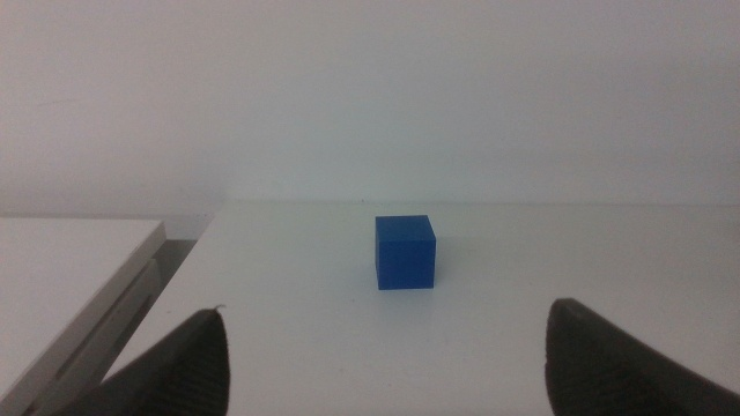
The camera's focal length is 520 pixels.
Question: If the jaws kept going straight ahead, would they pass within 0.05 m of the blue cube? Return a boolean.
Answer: false

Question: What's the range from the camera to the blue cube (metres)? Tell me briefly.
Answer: 0.449 m, roughly.

